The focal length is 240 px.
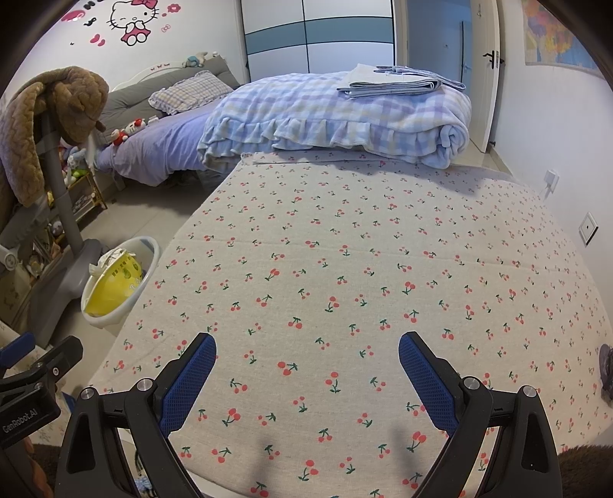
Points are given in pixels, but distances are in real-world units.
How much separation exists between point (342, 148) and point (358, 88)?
14.4 cm

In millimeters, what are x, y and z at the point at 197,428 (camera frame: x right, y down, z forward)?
(-95, 136, 151)

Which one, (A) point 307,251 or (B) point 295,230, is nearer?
(A) point 307,251

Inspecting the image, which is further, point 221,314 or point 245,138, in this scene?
point 245,138

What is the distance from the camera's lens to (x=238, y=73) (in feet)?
6.28

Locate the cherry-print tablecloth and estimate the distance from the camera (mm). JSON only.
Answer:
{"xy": [345, 268], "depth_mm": 265}

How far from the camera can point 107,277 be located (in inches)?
10.63

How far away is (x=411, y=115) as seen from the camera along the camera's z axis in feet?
1.16

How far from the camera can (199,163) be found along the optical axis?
0.71 m

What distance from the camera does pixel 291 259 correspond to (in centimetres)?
28.0

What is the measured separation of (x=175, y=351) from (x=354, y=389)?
176mm

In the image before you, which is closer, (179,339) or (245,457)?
(245,457)

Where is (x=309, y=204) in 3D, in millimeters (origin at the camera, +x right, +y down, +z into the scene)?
(2, -100, 356)

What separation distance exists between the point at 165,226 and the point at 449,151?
1.07 metres

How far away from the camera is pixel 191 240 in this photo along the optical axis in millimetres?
320

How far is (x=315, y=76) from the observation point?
462mm

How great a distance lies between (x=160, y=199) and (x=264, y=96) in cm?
95.5

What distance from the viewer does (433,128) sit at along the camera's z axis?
1.099 ft
